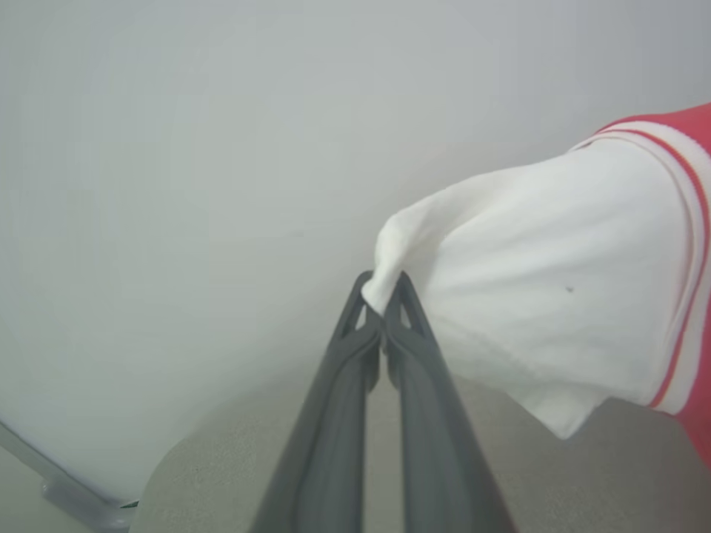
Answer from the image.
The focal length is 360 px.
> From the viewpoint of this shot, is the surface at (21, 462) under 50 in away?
yes
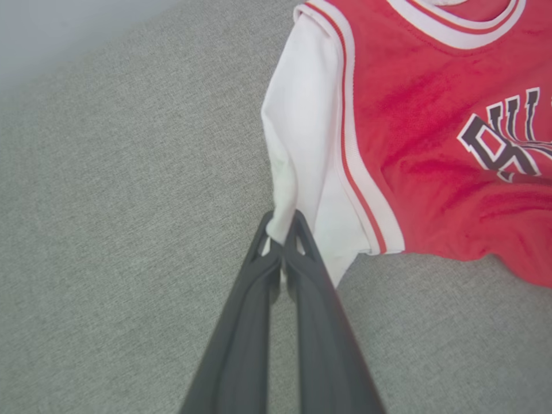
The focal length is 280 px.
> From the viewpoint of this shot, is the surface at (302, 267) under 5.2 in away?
yes
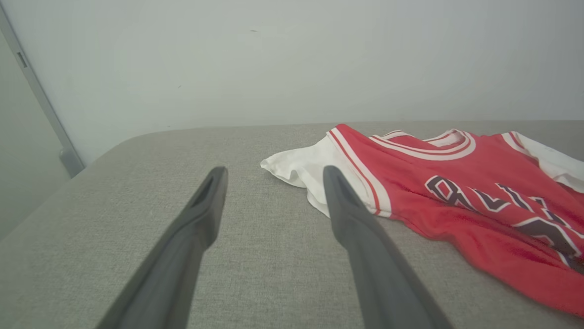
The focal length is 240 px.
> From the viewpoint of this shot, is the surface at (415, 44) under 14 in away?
no
